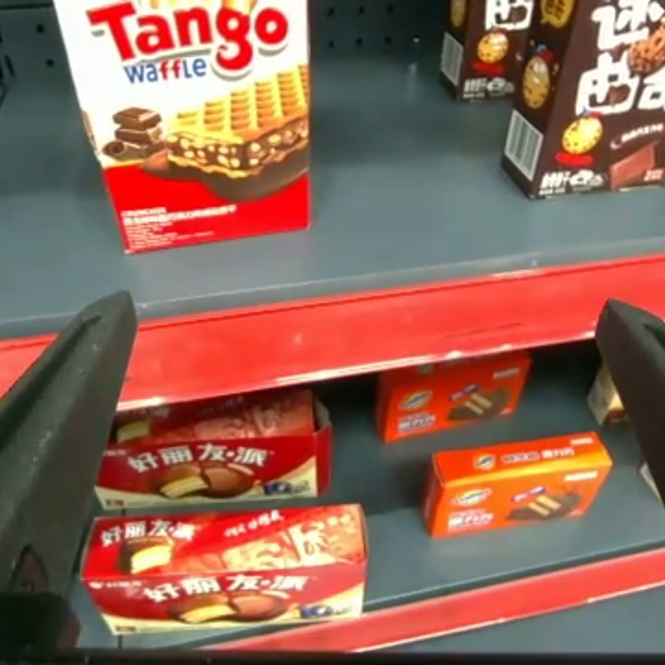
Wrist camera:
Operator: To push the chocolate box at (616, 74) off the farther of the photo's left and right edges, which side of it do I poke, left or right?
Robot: Right
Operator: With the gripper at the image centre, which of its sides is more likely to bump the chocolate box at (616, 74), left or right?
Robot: Right
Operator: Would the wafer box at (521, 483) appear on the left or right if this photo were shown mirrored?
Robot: Left
